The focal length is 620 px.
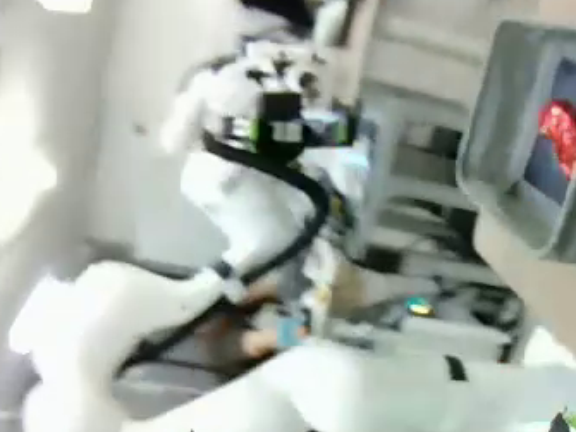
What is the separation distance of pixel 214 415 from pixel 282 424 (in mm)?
84

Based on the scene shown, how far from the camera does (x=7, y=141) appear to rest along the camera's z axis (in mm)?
3408

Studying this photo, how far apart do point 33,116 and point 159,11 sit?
74.28 inches

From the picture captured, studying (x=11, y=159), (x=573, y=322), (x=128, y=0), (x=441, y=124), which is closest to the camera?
(x=573, y=322)

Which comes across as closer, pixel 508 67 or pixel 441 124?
pixel 508 67

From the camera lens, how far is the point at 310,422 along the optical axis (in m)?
0.744

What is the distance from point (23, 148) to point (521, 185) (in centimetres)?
351.1

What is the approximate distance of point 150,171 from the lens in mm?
5541

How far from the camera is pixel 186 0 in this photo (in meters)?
5.195

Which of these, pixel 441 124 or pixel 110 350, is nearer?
pixel 110 350

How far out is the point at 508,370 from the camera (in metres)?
0.794

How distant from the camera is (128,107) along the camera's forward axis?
17.677 ft

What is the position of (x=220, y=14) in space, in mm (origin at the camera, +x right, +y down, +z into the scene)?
(-597, -1735, 5252)

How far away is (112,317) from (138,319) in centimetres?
3.3

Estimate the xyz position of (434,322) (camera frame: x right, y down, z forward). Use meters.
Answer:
(0.592, 0.430, 2.489)

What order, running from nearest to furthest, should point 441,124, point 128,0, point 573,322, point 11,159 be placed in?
point 573,322
point 441,124
point 11,159
point 128,0

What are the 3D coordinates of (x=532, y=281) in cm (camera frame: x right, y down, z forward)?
(29.4, 7.6, 71.8)

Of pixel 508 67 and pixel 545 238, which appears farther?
pixel 508 67

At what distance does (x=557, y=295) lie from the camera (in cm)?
65.2

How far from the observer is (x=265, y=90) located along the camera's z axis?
774 millimetres

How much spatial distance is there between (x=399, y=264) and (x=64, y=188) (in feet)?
10.307

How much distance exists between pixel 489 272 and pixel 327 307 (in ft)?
2.161

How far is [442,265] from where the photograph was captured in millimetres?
2376
